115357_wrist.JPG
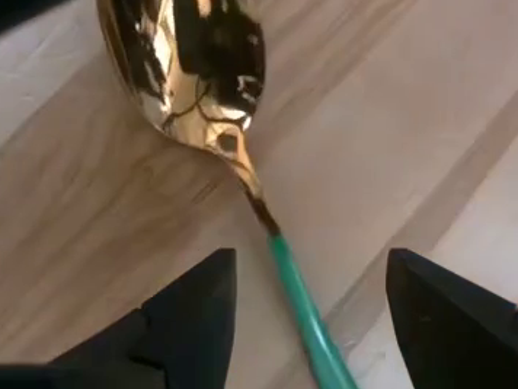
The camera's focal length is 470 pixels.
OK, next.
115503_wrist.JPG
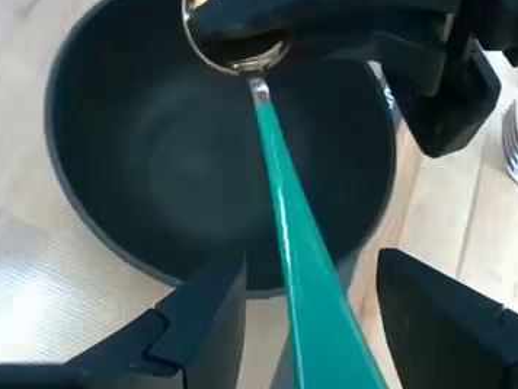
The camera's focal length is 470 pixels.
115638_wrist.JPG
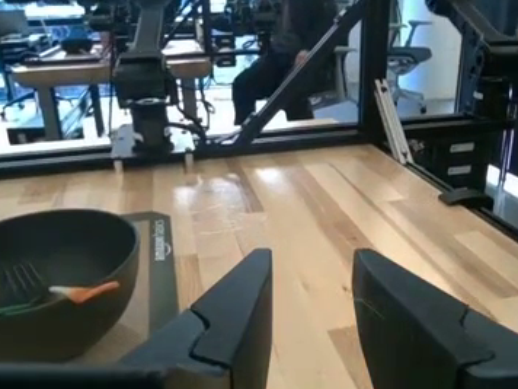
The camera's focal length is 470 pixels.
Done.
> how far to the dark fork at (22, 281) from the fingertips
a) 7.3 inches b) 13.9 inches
b
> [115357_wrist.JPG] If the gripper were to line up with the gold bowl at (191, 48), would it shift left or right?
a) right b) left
b
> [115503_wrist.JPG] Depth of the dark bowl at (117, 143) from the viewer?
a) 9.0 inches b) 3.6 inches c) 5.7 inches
a
